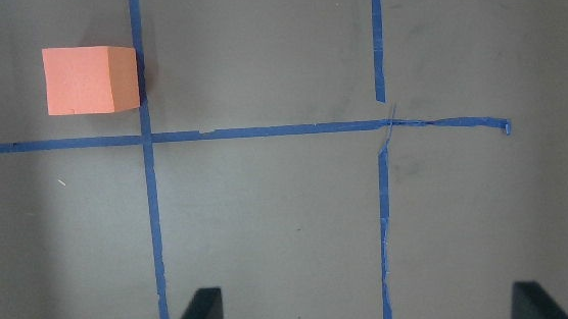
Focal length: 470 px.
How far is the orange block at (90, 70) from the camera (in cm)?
41.9
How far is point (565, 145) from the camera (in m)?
0.498
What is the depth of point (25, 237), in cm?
50.2
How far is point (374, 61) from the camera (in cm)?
48.4
